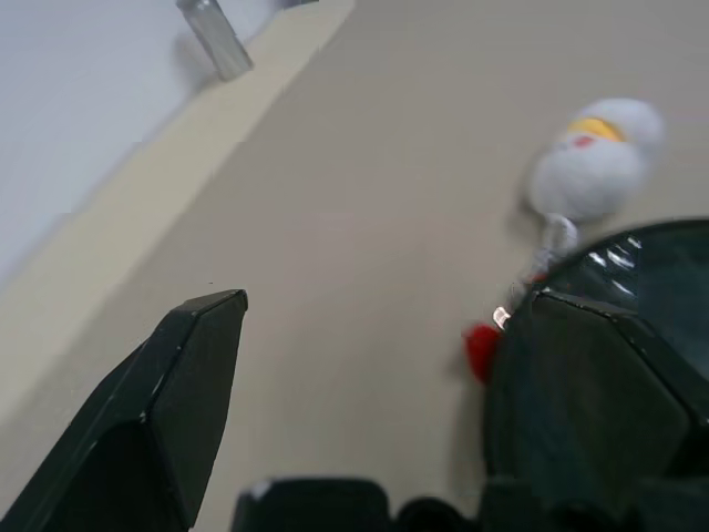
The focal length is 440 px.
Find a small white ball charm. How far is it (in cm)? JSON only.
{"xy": [593, 165], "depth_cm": 22.4}
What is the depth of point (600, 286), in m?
0.197
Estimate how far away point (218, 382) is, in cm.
8.3
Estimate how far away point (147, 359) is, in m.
0.067
